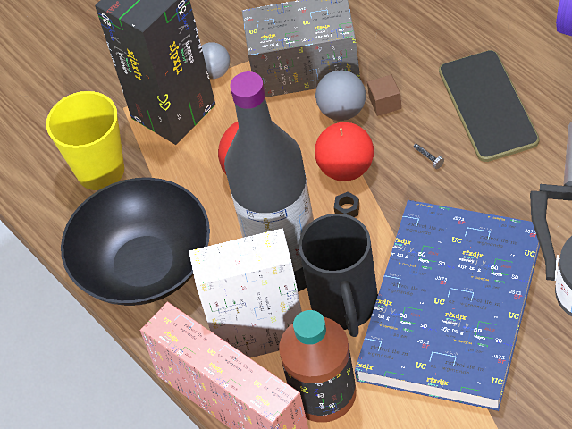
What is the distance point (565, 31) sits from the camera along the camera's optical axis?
1.361 meters

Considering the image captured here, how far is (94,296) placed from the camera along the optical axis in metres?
1.586

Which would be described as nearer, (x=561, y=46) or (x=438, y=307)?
(x=438, y=307)

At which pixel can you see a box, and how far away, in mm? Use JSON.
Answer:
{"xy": [299, 43], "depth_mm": 1711}

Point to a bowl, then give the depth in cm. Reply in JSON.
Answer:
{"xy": [134, 240], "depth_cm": 167.4}

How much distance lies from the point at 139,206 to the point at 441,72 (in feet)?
1.244

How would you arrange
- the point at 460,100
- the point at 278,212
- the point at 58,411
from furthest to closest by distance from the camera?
the point at 58,411 > the point at 460,100 > the point at 278,212

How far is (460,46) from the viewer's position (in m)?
1.784

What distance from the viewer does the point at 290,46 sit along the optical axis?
1.710 metres

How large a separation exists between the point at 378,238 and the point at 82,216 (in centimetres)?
32.1

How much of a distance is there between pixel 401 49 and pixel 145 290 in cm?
42.7

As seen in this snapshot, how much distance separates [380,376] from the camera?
152.7 centimetres

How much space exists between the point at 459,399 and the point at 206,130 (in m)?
0.454

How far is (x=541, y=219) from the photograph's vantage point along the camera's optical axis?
4.262 feet

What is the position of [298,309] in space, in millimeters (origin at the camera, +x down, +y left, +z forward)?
(95, -12, 1521)

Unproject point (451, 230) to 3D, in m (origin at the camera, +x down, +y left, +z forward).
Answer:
(0.016, -0.174, 1.609)

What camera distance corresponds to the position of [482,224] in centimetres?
160.8

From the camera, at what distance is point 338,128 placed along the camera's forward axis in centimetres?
166.0

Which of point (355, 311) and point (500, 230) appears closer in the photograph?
point (355, 311)
